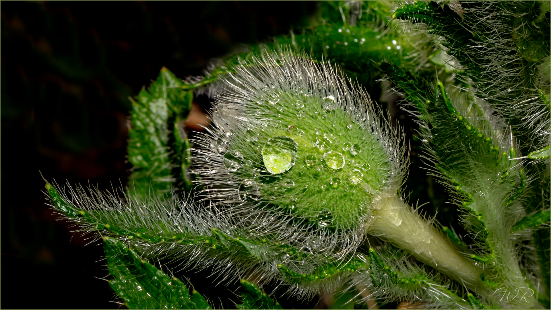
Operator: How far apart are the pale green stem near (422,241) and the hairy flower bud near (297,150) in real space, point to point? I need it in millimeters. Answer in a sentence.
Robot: It comes to 18 mm.
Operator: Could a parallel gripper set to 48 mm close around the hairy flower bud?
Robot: yes
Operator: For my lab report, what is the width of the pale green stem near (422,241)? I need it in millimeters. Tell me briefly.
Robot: Roughly 4 mm.
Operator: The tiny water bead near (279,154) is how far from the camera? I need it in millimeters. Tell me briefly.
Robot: Around 48 mm.
